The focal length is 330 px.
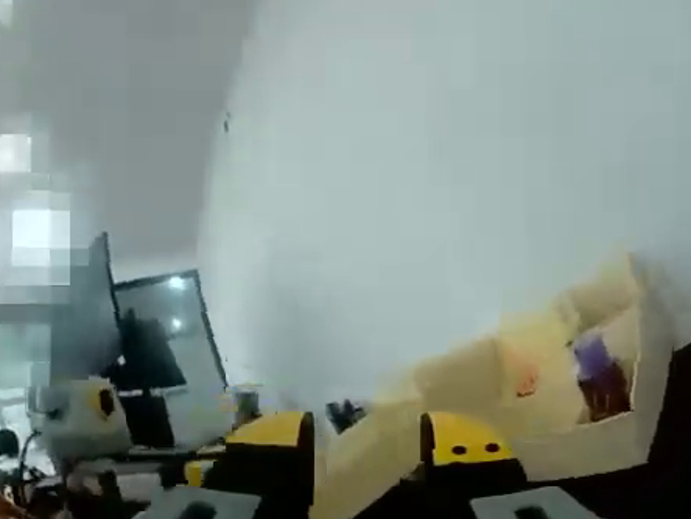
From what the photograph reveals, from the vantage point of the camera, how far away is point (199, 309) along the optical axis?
100.57 inches

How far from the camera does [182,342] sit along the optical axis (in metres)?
2.387

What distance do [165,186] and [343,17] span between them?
1.671 m

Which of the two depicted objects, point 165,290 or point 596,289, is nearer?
point 596,289

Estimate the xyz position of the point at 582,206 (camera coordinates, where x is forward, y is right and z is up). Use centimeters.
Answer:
(34.0, 30.5, 7.0)

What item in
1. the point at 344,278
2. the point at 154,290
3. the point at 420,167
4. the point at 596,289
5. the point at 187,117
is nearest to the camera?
the point at 596,289

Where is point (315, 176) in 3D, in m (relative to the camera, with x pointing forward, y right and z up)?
(0.866, -0.084, 0.222)

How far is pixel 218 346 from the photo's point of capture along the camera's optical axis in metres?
2.417

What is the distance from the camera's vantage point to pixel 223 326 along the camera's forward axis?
2099mm

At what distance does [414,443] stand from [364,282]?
0.467m

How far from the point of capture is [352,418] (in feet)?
2.477

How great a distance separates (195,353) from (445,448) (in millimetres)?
2710

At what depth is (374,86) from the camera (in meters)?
0.627

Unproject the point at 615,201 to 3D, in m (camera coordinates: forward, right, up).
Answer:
(0.300, 0.332, 0.073)

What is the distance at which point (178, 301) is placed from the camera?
2.517 meters

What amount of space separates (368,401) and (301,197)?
0.600 meters

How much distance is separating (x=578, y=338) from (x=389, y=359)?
1.536ft

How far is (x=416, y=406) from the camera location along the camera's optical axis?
13.46 inches

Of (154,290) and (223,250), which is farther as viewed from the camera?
(154,290)

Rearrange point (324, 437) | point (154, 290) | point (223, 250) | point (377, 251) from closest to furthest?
point (377, 251), point (324, 437), point (223, 250), point (154, 290)

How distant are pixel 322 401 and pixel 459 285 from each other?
2.319 feet

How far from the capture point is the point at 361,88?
0.660 meters
